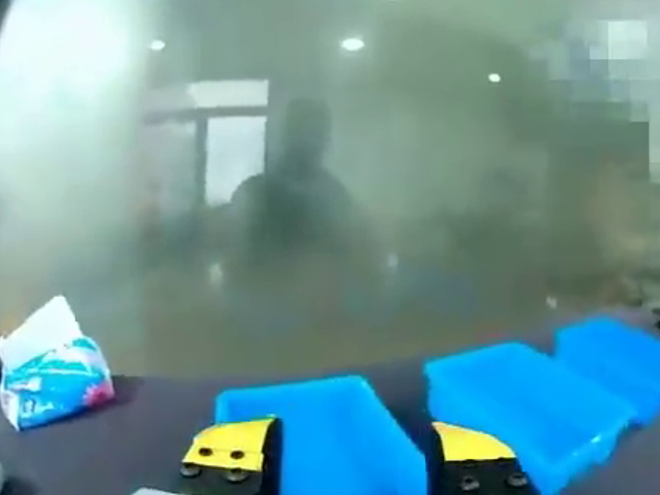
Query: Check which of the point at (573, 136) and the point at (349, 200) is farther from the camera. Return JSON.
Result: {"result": "point at (573, 136)"}
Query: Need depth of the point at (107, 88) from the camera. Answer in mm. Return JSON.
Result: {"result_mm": 288}
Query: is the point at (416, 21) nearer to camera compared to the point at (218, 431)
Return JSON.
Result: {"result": false}
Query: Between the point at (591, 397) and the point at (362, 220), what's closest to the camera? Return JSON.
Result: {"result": "point at (591, 397)"}
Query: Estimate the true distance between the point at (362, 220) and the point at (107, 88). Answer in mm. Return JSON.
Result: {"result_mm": 349}
